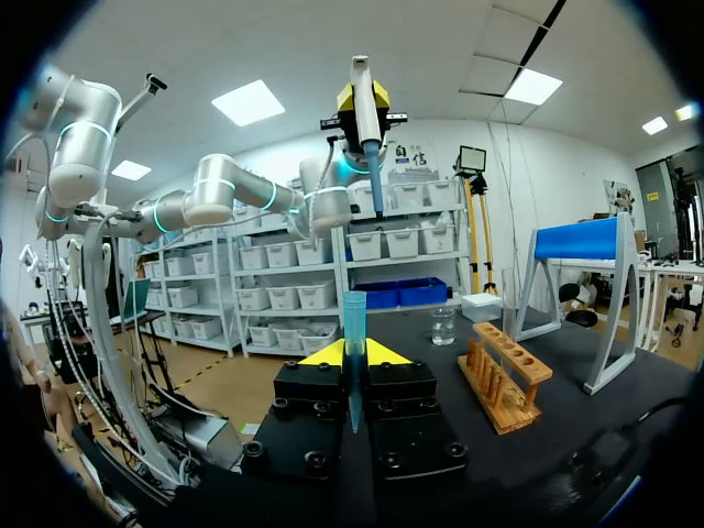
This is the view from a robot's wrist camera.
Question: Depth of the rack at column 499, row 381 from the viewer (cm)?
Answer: Roughly 23.3 centimeters.

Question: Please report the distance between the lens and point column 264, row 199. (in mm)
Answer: Maybe 680 millimeters.

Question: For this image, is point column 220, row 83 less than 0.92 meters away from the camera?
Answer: No

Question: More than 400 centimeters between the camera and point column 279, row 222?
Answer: No

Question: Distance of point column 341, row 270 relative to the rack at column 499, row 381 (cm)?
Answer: About 185.6 centimeters apart.

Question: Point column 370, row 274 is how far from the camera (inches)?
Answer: 100.5 inches.

